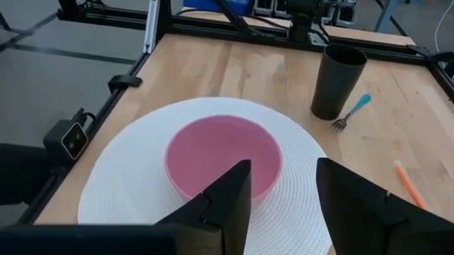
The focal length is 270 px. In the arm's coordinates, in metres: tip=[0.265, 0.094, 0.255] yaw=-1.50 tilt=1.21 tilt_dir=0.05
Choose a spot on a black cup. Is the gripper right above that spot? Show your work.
Black cup: pixel (338, 81)
Going straight down, the gripper lands: below the image
Error right in the image ≈ 0.140 m
Error up in the image ≈ 0.327 m
Image right, in the arm's axes = (cos(yaw), sin(yaw)) = (cos(-1.50), sin(-1.50)) = (0.071, -0.997)
Image up, in the arm's axes = (-sin(yaw), cos(yaw)) = (0.997, 0.071)
Move = error right × image right + error up × image up = 0.140 × (0.071, -0.997) + 0.327 × (0.997, 0.071) = (0.336, -0.116) m
Goal = tip + move = (0.265, 0.094) + (0.336, -0.116) = (0.601, -0.022) m
Length of the move = √(0.336² + (-0.116)²) = 0.355 m
Lined up (within 0.02 m)? 0.355 ≥ 0.02, so no
